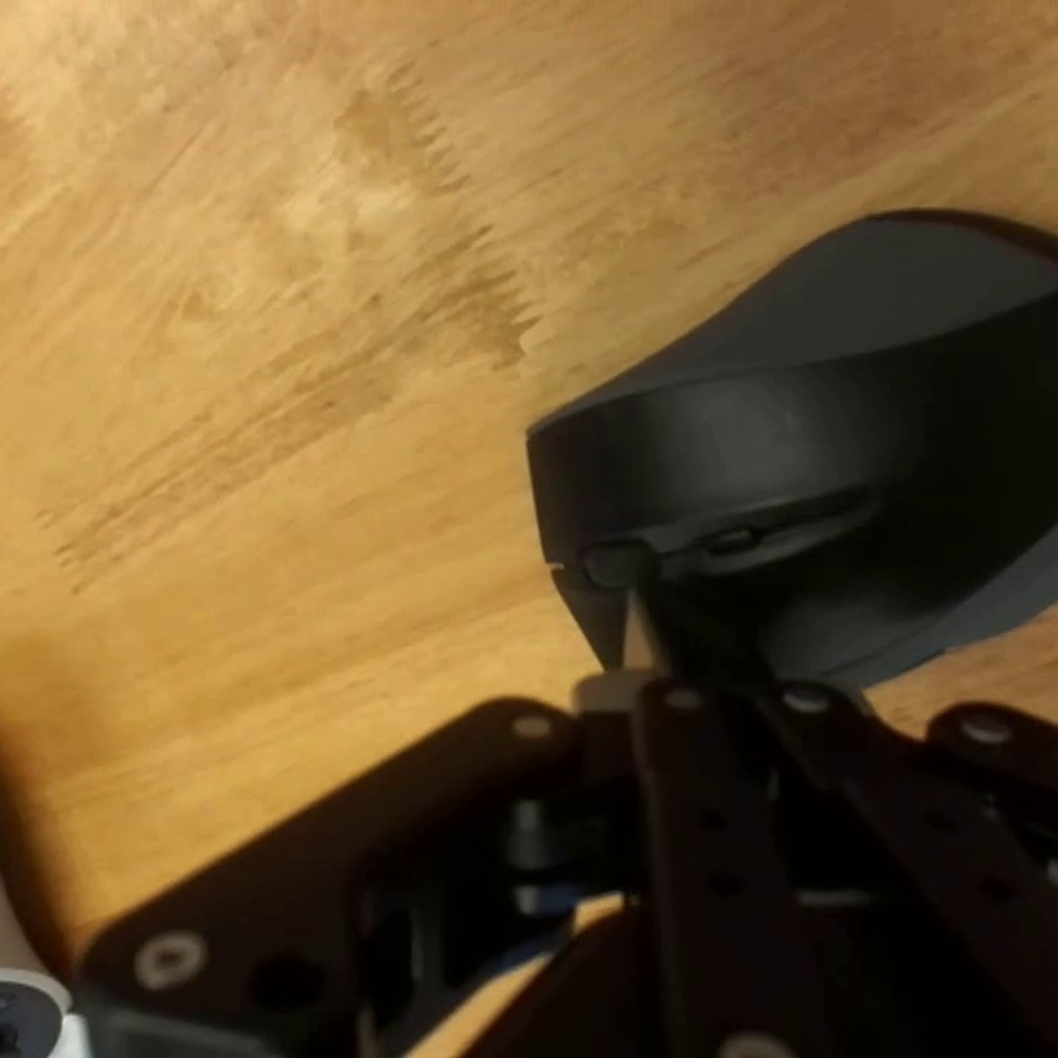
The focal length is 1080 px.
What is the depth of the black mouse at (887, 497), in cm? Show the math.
True size ~ 6.6 cm
Endpoints: (749, 288), (981, 638)
Apparent size = sqrt((981 - 749)**2 + (638 - 288)**2) = 420 px
Depth = focal length * true size / apparent size = 1080 * 6.6 / 420 = 17.0 cm
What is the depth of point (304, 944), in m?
0.088
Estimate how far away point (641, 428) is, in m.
0.174
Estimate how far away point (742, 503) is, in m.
0.165
